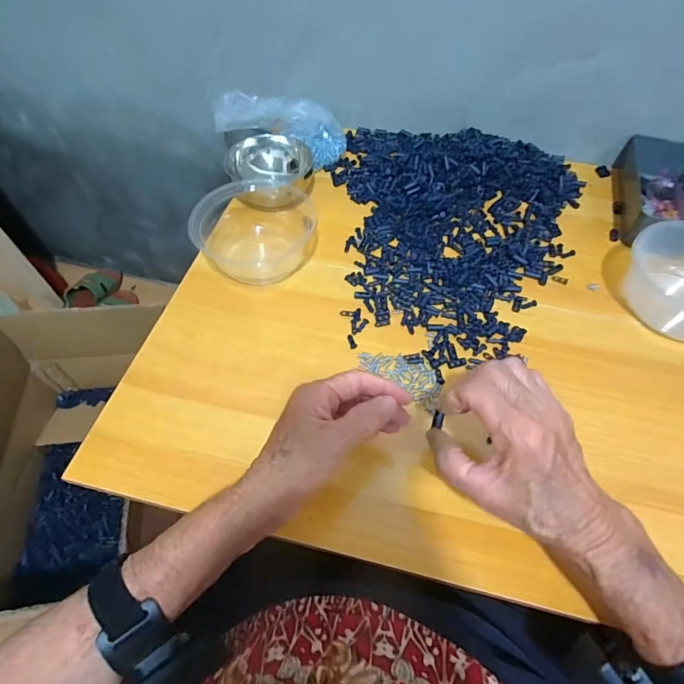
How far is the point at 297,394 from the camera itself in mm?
314

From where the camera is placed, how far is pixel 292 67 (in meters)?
0.624

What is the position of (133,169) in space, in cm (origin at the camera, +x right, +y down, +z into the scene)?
(-40.9, -33.9, 83.7)

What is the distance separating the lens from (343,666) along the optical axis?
0.257 metres

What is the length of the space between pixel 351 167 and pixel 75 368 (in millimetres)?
707

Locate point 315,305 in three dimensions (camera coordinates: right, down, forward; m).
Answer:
(-0.030, -0.041, 0.473)

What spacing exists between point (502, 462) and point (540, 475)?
2.3 cm

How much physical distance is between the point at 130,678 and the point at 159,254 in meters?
0.926

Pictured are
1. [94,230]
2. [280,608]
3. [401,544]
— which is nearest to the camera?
[280,608]

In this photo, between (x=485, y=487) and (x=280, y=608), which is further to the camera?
(x=280, y=608)

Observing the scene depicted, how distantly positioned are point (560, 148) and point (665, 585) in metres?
0.587

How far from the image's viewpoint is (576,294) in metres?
0.485

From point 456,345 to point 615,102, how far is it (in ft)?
1.465

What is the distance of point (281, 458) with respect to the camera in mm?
281

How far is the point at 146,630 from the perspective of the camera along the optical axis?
258mm

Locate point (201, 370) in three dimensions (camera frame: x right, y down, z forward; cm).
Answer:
(-14.2, 2.8, 43.0)

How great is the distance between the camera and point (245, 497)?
27.8cm

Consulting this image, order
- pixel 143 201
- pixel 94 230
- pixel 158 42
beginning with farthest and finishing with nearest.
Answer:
pixel 94 230 > pixel 143 201 > pixel 158 42

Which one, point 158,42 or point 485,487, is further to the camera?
point 158,42

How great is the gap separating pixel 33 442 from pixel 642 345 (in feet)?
3.237

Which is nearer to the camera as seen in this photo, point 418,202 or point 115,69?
point 418,202

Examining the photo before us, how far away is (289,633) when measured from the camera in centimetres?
28.2

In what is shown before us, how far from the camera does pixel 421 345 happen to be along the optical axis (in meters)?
0.442
